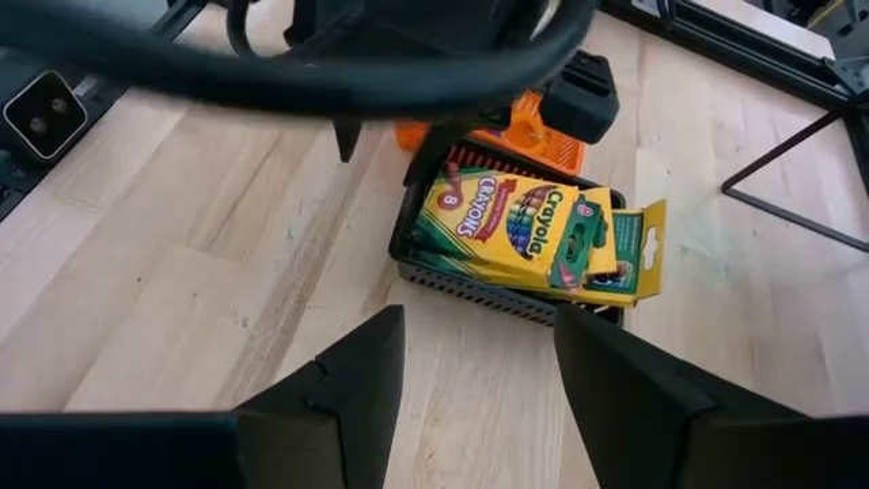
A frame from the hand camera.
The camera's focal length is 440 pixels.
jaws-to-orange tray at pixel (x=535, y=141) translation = 7.0 centimeters to the right / 1.0 centimeters up / 27.4 centimeters forward
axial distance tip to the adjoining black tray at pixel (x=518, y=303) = 16.0 centimeters
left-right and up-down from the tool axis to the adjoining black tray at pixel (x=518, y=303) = 4.2 centimeters to the right / 7.9 centimeters down
